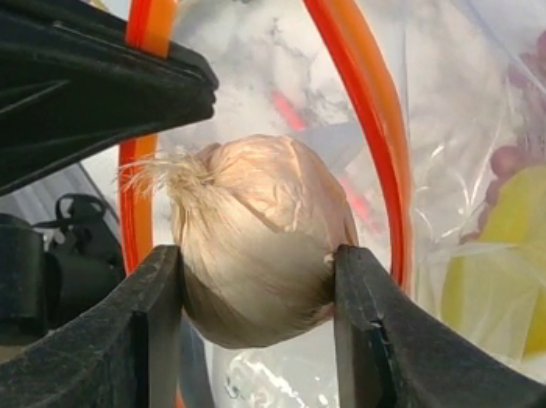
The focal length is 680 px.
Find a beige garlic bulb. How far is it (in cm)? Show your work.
Location: (256, 234)
Opposite edges: (233, 140), (290, 338)
Apparent size = √((290 - 233)² + (338 - 140)²) = 206 px
Actual size ≈ 4.5 cm
Distance = focal length · actual size / apparent size = 680 · 4.5 / 206 = 14.9 cm
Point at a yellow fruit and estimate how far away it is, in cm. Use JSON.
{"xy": [534, 257], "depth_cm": 28.2}
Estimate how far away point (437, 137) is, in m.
0.397
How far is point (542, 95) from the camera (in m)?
0.361
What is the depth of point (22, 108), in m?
0.173
